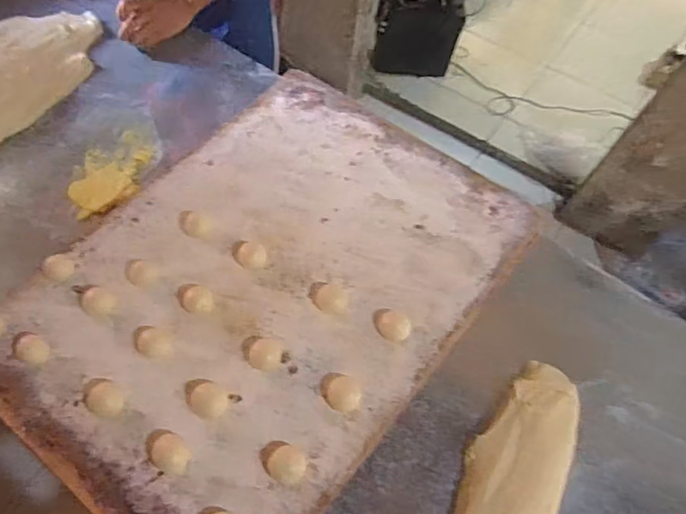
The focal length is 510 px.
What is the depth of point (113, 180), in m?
0.726
